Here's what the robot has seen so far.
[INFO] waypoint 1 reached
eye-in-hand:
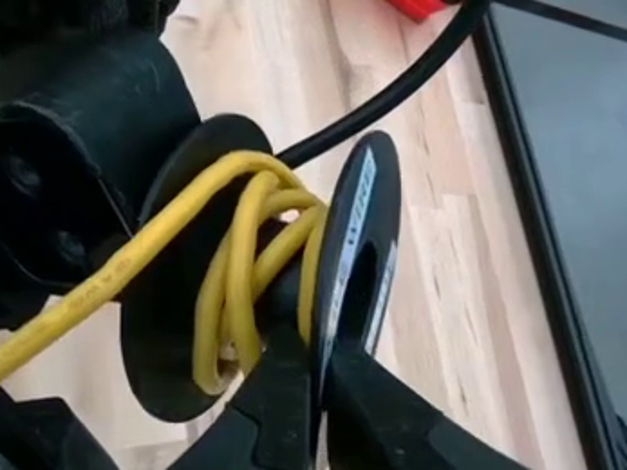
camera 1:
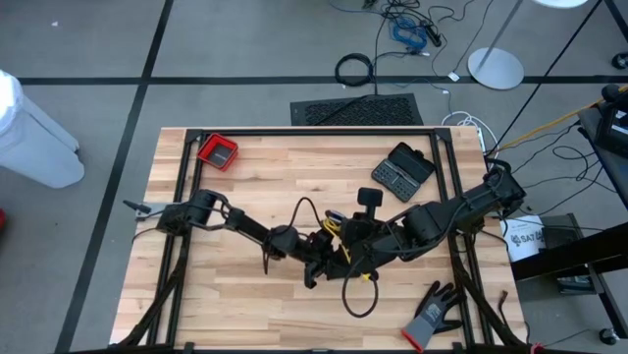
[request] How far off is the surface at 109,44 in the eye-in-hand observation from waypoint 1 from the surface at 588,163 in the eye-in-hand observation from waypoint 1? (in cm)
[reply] 220
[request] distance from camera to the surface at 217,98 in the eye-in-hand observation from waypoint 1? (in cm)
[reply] 46
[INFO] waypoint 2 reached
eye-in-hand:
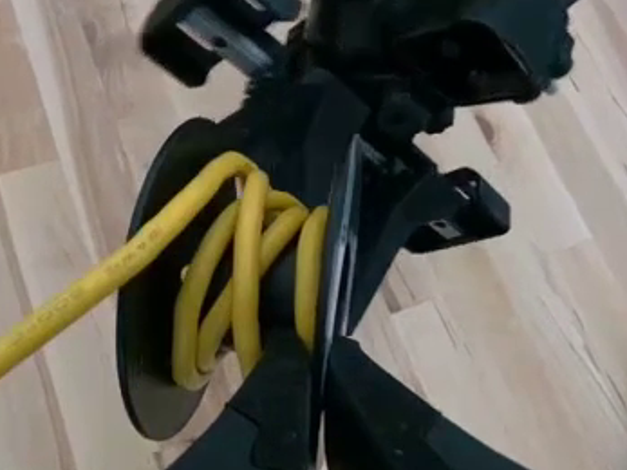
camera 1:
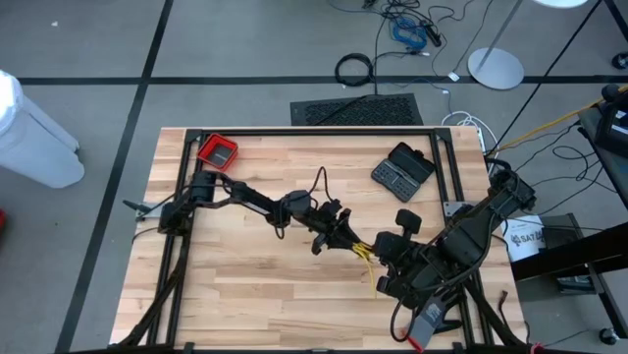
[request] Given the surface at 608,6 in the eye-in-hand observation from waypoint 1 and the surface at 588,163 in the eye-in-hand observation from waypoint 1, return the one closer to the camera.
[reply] surface at 588,163 in the eye-in-hand observation from waypoint 1
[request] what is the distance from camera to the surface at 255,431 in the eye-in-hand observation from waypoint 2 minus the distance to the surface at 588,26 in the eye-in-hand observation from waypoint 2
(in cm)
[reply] -47
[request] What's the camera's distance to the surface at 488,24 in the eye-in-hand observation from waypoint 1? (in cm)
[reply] 65
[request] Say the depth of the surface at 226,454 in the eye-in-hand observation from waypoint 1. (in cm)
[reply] 6
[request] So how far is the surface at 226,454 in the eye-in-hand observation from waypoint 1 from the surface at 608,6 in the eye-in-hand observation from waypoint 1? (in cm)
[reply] 289
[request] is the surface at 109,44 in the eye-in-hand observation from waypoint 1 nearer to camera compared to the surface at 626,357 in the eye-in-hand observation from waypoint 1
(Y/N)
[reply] Y
